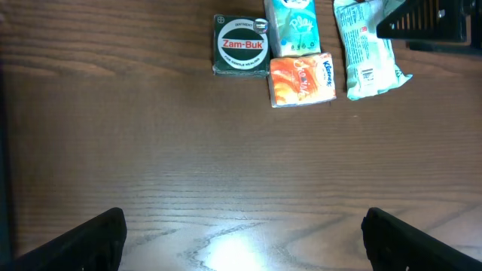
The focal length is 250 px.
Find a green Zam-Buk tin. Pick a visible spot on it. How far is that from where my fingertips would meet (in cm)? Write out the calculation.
Where the fingertips would meet: pixel (240, 222), depth ≈ 9.5 cm
Green Zam-Buk tin: pixel (242, 46), depth ≈ 26.9 cm
Ahead = object depth - fingertip depth = 26.9 - 9.5 = 17.4 cm
Right of the fingertips ≈ 0.0 cm
Down from the fingertips ≈ -13.3 cm
Total distance = sqrt(ahead^2 + right^2 + down^2) = sqrt(17.4^2 + 0.0^2 + (-13.3)^2) = 21.9 cm
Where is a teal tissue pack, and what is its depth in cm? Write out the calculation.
Position in the image: (290, 13)
Edges: (269, 30), (316, 23)
Span in the image = sqrt((316 - 269)^2 + (30 - 23)^2) = 48 px
True span ≈ 5.2 cm
Distance = focal length * true span / span in the image = 250 * 5.2 / 48 = 27.1 cm
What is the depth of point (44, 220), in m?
0.271
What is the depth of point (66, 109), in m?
0.271
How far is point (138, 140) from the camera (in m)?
0.282
